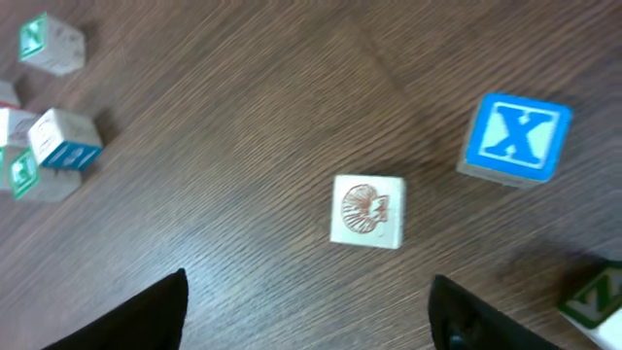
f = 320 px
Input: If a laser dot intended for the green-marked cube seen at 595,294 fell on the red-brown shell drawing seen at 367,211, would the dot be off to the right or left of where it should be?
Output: left
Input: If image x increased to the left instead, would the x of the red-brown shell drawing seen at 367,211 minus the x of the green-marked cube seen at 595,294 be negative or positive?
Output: positive
